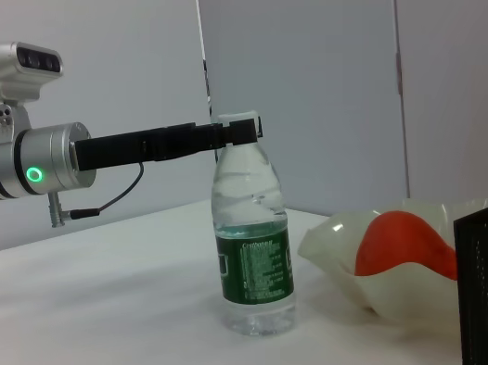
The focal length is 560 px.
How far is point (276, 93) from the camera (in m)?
0.839
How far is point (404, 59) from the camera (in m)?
0.639
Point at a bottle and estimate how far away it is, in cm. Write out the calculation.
Pixel: (250, 217)
Opposite edges: (241, 145), (263, 334)
Apparent size = √((263 − 241)² + (334 − 145)²) = 190 px
Physical size ≈ 15.1 cm
Distance = focal length × physical size / apparent size = 560 × 15.1 / 190 = 44.5 cm
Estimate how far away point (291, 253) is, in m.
0.655
